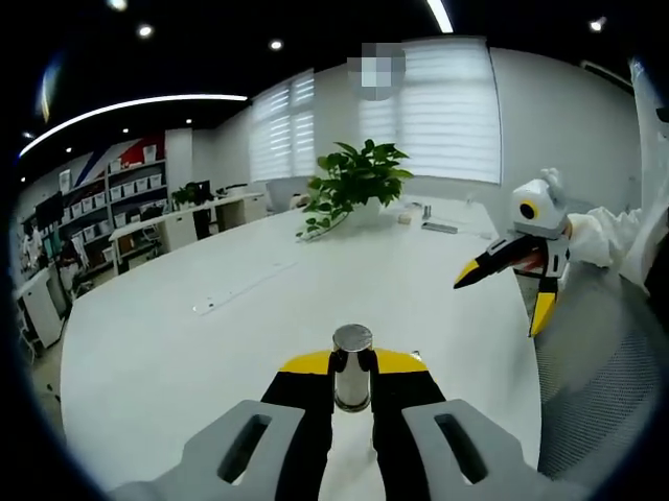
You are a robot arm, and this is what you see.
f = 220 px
Query: How far away does point (286, 148) sit from the point where this was shot? No need to be exact.
Result: 10 feet
Query: When you look at this picture and think about how far things are from the camera, which would you say is nearer, point (305, 125) or point (531, 261)?
Result: Point (531, 261)
Query: What's the depth of point (305, 192) in this frame? No need to be exact.
Result: 6 feet
Query: What depth would a depth sensor at the camera report for point (268, 180)? No need to be exact.
Result: 12 feet
